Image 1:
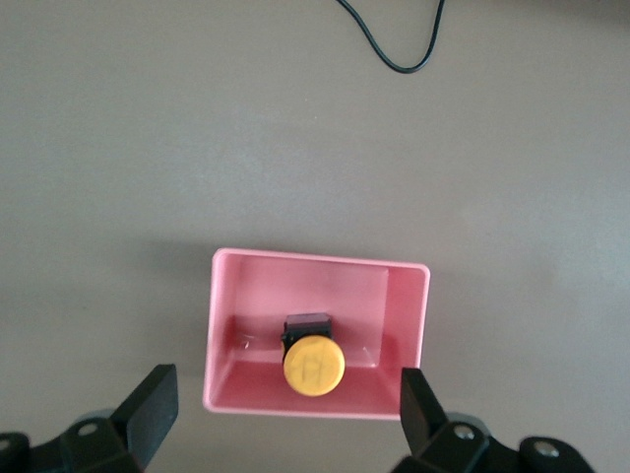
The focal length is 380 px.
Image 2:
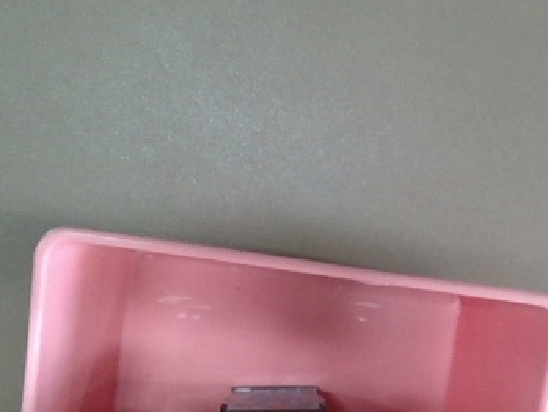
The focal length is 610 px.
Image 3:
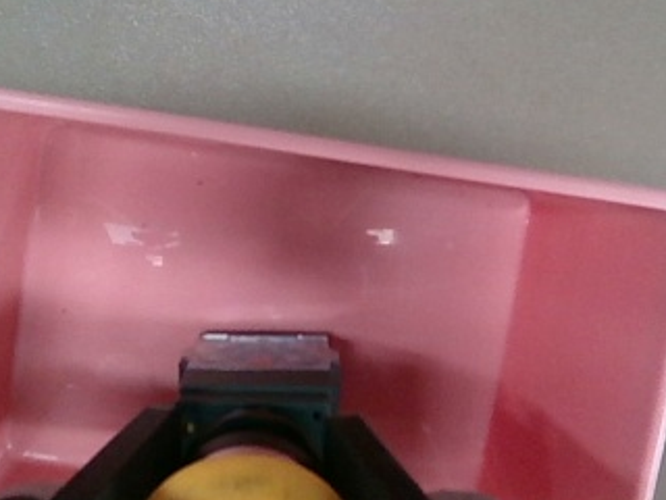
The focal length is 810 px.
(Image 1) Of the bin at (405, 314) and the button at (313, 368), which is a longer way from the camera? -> bin
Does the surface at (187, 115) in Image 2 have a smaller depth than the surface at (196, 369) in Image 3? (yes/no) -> no
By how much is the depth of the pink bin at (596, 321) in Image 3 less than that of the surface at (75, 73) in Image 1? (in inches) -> 4.7
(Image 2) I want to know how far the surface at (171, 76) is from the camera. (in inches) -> 9.0
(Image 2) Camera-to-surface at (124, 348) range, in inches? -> 9.1
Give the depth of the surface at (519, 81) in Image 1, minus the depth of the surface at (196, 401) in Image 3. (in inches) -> 6.2
